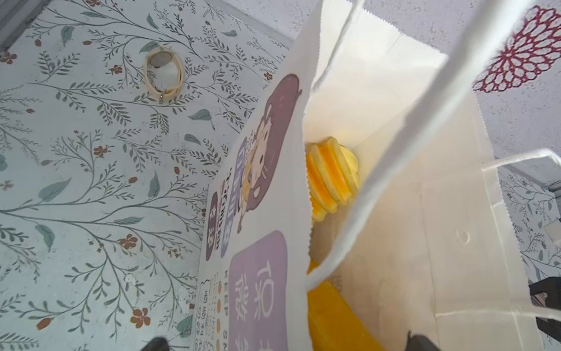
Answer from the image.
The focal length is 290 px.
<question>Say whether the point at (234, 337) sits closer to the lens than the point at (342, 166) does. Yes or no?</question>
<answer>yes</answer>
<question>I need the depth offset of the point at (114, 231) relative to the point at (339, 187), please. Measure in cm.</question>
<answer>6.5 cm</answer>
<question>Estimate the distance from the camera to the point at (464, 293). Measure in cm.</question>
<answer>15.6 cm</answer>
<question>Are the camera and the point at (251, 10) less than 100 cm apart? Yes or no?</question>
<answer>yes</answer>
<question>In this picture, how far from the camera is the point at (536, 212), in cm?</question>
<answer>67.5 cm</answer>
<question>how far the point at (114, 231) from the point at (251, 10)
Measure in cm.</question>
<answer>42.8 cm</answer>
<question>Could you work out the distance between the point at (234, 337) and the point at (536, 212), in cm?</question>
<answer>83.1 cm</answer>
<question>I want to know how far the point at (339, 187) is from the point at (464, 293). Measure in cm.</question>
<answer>12.4 cm</answer>
